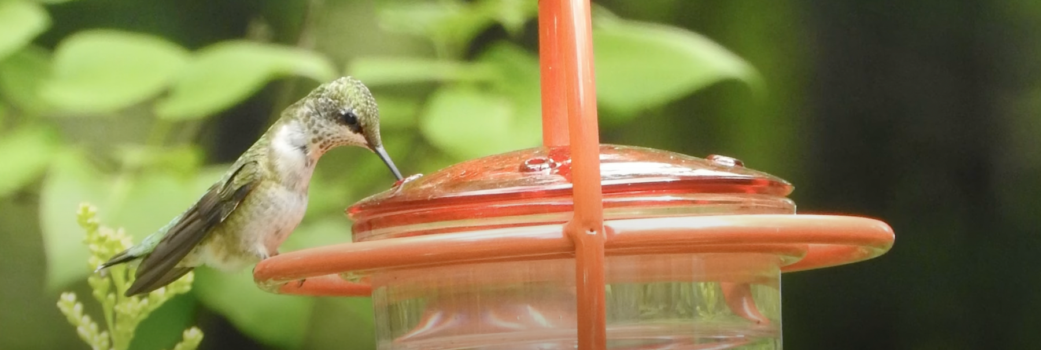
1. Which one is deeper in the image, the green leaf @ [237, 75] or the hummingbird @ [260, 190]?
the green leaf
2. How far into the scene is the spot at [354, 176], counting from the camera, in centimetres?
about 47.9 centimetres
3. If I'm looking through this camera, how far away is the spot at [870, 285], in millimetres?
about 460 millimetres
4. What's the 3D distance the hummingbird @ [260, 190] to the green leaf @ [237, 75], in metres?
about 0.094 metres
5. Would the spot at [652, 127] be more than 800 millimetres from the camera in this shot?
no
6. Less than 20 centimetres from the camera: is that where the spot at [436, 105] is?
no
